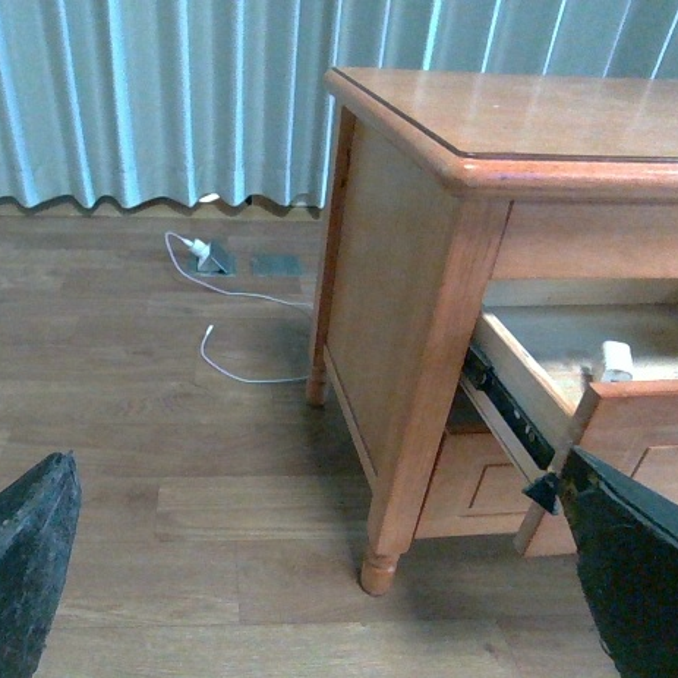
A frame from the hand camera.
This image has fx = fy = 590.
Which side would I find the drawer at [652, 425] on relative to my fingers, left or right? Right
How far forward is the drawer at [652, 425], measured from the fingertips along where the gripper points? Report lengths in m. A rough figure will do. About 0.20 meters
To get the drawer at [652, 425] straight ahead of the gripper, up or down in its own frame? Down
